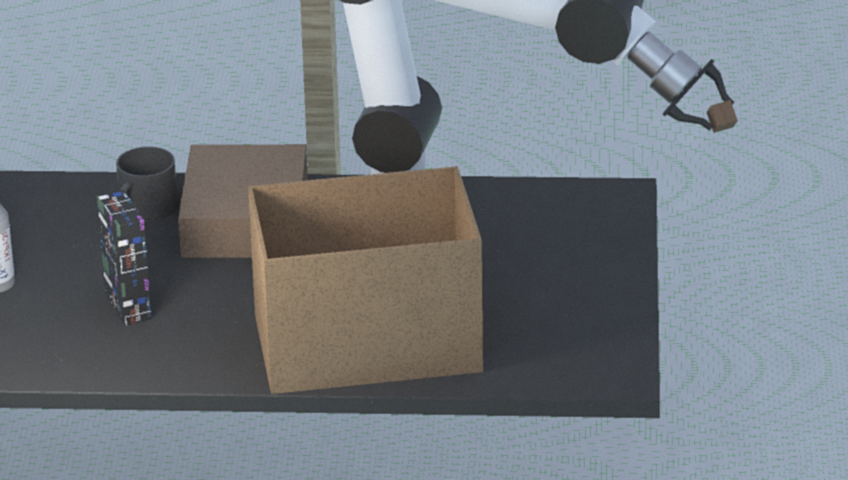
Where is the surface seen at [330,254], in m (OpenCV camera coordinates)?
(-0.128, 0.020, 4.398)

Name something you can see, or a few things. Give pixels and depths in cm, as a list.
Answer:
- box (226,195): 482.2 cm
- block (722,116): 461.3 cm

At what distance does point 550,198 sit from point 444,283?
52.3cm

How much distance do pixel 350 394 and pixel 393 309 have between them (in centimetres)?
13.9

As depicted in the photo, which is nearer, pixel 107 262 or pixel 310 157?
pixel 107 262

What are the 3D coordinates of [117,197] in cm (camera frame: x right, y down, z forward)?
(-44.0, -6.1, 463.0)

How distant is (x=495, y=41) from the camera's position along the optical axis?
22.341ft

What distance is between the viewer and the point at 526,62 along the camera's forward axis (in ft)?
22.08

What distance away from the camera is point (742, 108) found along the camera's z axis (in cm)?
655.2

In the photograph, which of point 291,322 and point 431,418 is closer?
point 291,322

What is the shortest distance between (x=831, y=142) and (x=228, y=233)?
1993mm

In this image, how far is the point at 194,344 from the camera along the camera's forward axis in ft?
15.13

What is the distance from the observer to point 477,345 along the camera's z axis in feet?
14.81

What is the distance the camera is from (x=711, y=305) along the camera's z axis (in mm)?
5941

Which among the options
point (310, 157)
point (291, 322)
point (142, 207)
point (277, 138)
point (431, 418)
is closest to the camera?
point (291, 322)

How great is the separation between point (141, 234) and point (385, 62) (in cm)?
43.8

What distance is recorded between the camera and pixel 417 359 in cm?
451.1

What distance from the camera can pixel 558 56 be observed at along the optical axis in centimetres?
675.0
